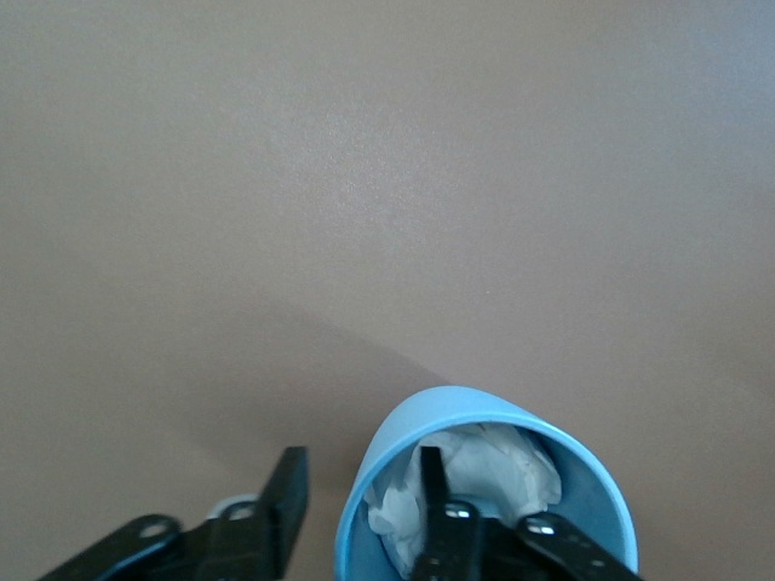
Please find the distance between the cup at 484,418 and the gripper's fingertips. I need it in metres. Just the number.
0.049
